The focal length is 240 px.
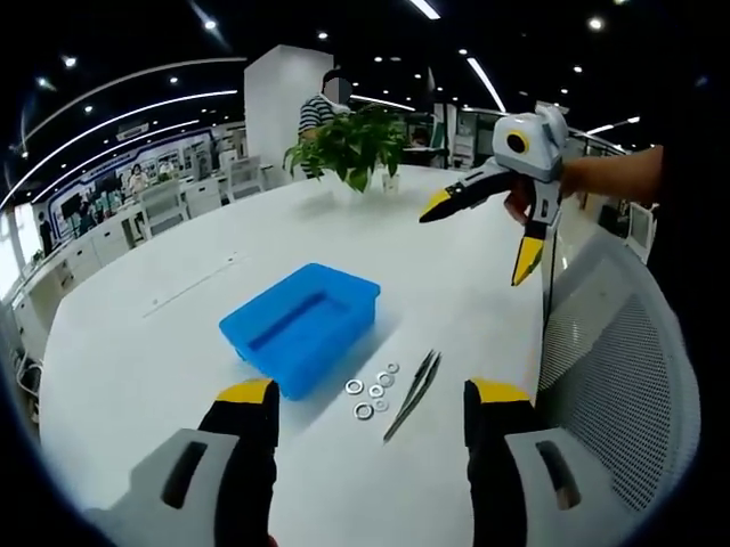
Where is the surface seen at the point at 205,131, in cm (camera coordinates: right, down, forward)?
(-385.1, -335.0, 393.1)

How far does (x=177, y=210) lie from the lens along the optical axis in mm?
1676

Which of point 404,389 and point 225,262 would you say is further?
point 225,262

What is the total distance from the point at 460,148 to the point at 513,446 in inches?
254.02

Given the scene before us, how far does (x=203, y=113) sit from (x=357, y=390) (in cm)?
619.9

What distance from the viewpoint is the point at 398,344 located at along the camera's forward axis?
28.0 centimetres

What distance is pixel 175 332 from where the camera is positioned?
280mm

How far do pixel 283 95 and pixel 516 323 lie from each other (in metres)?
3.476

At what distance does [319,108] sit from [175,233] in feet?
3.685

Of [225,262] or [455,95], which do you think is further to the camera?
[455,95]

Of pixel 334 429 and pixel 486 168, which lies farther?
pixel 486 168

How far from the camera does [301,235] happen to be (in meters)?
0.574

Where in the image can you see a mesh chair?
[622,377]

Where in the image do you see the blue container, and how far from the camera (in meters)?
(299,323), 0.309 meters

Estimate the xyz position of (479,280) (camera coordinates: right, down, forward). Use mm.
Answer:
(190, 12, 389)

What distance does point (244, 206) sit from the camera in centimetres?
87.4

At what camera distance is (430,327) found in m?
0.302

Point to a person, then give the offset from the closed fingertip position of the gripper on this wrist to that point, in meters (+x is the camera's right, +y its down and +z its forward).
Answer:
(322, 105), offset (-0.305, -1.129, 1.119)

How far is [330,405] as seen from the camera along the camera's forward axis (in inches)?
8.32

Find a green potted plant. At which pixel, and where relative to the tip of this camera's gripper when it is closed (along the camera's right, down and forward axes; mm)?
[350, 147], offset (-58, -417, 499)

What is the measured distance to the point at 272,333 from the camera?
29.0 centimetres
